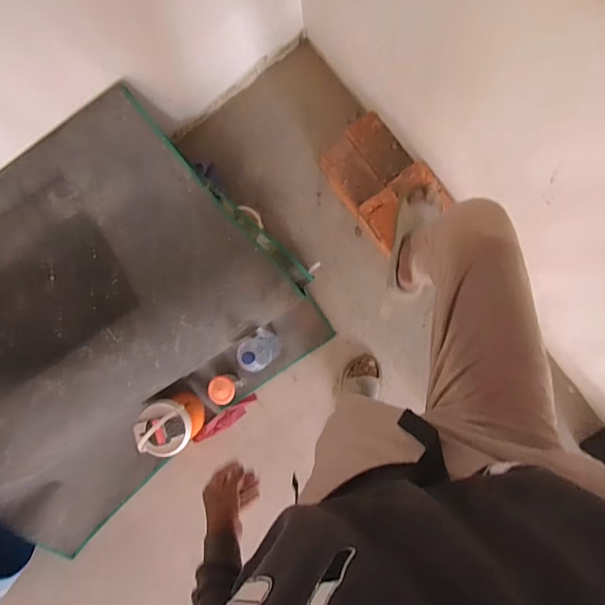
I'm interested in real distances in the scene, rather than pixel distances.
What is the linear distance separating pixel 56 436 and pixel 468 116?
1240mm

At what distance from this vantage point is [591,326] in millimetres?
951

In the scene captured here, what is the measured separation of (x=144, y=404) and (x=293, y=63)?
42.40 inches

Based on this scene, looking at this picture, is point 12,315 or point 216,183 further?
point 216,183

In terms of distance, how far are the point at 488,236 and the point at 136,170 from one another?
84.1 cm

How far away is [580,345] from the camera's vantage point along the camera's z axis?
1.01 metres

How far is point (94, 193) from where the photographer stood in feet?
3.26

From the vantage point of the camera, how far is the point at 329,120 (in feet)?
3.95

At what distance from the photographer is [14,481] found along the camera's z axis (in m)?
1.09

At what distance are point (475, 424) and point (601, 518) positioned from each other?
0.22 m

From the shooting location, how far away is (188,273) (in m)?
1.04

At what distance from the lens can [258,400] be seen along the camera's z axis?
132.3cm

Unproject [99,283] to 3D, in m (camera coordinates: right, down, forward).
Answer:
(-0.501, -0.047, 1.006)

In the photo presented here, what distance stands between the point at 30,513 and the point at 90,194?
937mm

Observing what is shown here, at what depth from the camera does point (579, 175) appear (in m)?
0.63

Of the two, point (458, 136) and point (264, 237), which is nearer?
point (458, 136)

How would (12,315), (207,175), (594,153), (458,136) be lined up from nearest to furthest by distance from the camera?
(594,153) → (458,136) → (12,315) → (207,175)

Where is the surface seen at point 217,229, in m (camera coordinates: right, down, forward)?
(-0.224, -0.192, 1.075)

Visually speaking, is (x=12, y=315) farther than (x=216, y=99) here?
No

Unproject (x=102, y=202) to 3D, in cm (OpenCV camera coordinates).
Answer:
(-49.6, -24.9, 100.7)

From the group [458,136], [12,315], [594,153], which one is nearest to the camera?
[594,153]

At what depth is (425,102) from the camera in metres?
0.88

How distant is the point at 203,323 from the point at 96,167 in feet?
1.48
